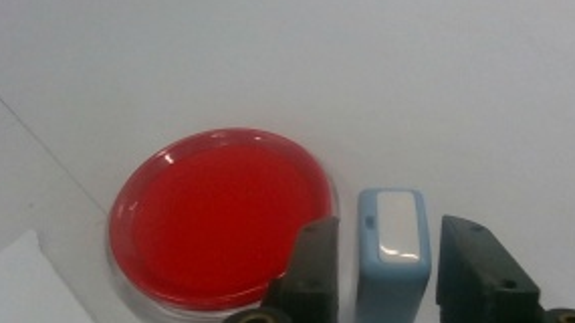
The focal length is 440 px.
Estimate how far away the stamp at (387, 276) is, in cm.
8.1
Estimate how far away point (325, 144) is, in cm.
18.9
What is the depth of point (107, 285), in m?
0.151
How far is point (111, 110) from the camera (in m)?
0.202
